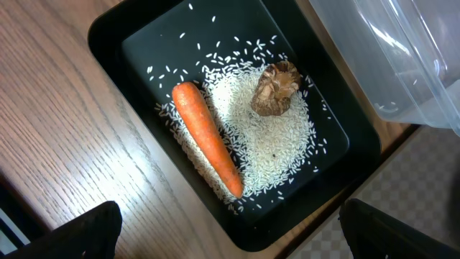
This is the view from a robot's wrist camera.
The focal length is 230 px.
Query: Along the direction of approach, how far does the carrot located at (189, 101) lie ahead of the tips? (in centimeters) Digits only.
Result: 14.5
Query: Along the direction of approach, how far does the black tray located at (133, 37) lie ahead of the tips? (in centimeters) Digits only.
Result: 19.3
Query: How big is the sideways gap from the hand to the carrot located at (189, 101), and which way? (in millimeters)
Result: left 41
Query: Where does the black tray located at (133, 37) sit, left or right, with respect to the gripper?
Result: left
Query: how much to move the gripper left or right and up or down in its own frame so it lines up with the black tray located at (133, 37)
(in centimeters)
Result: left 10.4 / up 5.2
